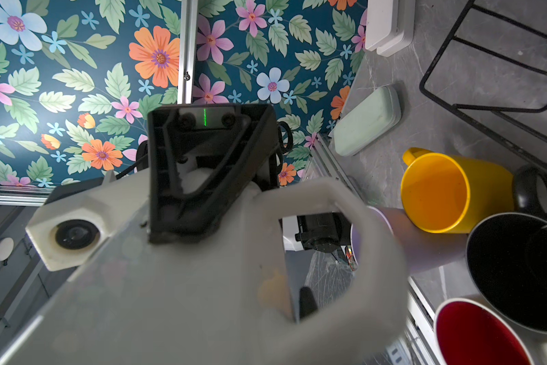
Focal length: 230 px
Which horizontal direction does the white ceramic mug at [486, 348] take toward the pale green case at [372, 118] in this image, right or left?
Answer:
Left
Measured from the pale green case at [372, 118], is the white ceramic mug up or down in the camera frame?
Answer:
Down
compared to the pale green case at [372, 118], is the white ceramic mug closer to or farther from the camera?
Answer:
Closer
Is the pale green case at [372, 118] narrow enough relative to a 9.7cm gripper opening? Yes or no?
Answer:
Yes
